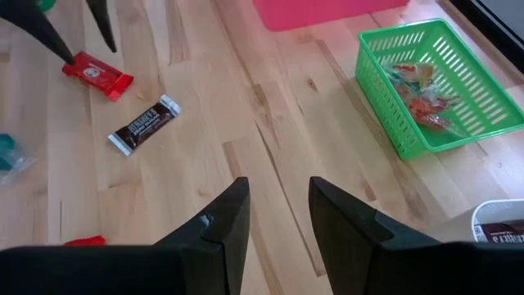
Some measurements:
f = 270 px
**Question:** If this image were rotated 180 degrees, which side of the gripper would the red wrapper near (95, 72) be on, left or right?
**Answer:** Right

**Question:** From the point of view of a person staring straight into this camera, is the red wrapper toward their left or right?
**Answer:** Right

